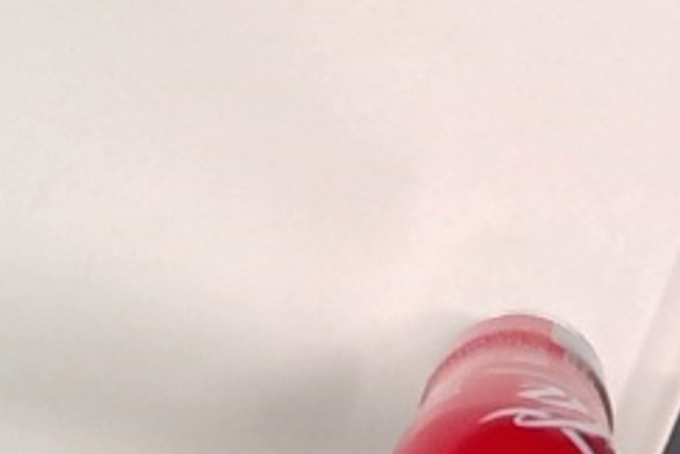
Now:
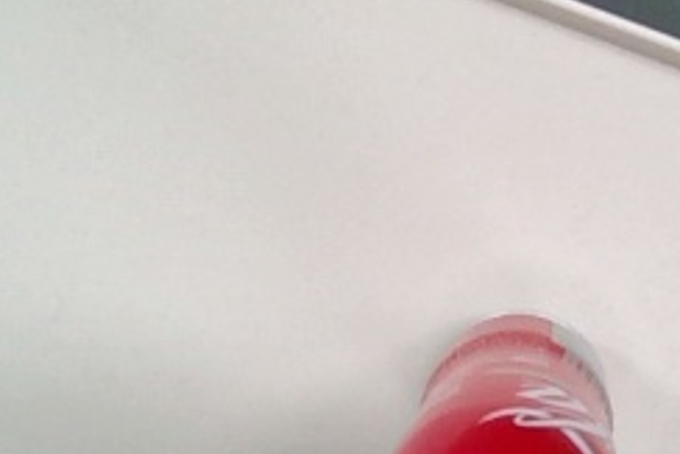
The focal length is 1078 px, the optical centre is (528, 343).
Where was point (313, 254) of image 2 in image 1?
[274, 139]
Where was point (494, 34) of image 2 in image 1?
out of view
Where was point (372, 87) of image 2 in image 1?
out of view
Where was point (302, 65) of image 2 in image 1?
out of view
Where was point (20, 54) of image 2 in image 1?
out of view
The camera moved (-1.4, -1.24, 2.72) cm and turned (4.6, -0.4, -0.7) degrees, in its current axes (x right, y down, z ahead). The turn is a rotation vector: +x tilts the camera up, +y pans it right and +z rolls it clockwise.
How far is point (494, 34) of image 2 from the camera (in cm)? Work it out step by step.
Same point in image 1: out of view, so can't triangulate
Depth by eye ≈ 30.8 cm
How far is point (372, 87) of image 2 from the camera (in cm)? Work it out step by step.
Same point in image 1: out of view, so can't triangulate
Depth by eye ≈ 31.2 cm
